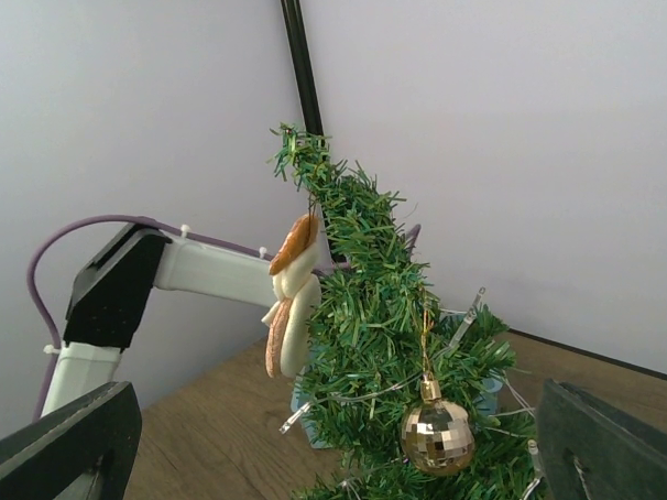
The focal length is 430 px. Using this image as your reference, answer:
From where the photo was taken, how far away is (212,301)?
36.91 inches

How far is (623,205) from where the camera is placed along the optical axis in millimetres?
629

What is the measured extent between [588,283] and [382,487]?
610mm

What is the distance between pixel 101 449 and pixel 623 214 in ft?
2.406

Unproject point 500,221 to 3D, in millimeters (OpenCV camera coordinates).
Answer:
(303, -51, 782)

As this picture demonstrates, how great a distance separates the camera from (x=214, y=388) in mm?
821

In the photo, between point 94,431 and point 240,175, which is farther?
point 240,175

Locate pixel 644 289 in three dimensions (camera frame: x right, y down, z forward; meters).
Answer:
(0.474, 0.060, 0.652)

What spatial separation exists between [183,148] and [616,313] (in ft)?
2.702

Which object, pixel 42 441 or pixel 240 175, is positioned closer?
pixel 42 441

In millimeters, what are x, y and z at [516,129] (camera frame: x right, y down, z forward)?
(297, -195, 696)

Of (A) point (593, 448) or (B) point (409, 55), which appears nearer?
(A) point (593, 448)

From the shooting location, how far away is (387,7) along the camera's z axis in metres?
0.775

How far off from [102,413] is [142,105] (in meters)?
0.804

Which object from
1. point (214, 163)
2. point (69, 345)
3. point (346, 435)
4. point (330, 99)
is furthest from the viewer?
point (330, 99)

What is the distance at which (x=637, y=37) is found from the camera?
0.544 m

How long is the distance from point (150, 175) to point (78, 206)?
135 millimetres

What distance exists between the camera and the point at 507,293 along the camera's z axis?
82.9 cm

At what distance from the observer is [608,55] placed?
57.2 cm

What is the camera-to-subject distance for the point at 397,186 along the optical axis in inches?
36.38

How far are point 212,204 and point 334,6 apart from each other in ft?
1.547

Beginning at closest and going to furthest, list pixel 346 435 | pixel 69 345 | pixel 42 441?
pixel 42 441, pixel 346 435, pixel 69 345

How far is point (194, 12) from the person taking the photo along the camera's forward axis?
803 millimetres
